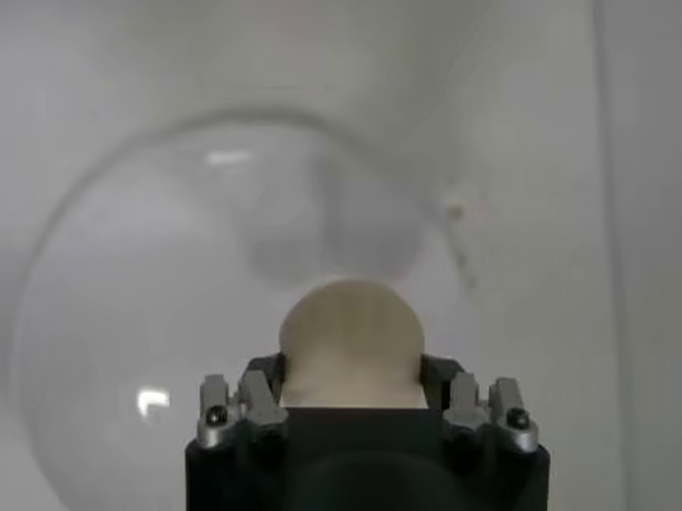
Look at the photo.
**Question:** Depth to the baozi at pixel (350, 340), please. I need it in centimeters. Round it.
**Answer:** 23

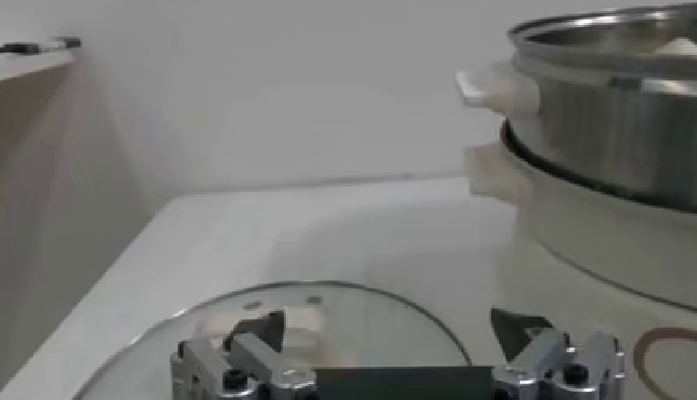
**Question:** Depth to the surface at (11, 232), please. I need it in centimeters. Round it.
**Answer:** 77

